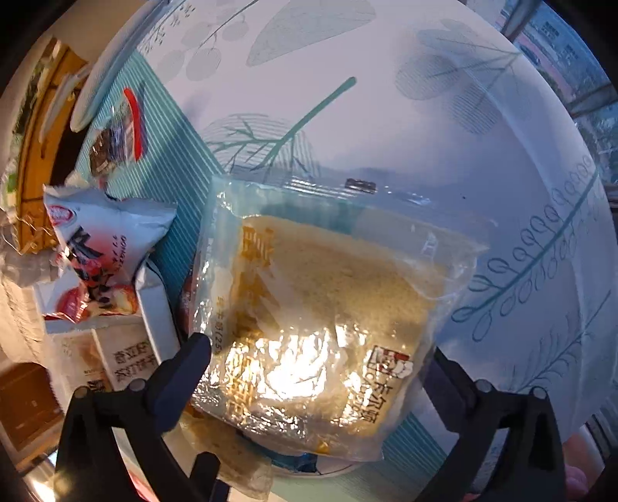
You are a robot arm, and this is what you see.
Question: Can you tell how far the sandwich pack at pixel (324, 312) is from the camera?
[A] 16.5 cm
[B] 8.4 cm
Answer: [B]

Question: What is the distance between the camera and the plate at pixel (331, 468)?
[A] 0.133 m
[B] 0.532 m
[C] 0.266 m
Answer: [A]

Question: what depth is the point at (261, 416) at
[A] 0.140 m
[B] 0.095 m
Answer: [B]

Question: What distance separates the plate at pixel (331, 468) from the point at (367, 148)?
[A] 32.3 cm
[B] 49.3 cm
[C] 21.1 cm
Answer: [C]

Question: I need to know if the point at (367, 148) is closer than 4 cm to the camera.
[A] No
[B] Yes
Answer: [A]

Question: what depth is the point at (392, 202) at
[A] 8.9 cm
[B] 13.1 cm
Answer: [A]

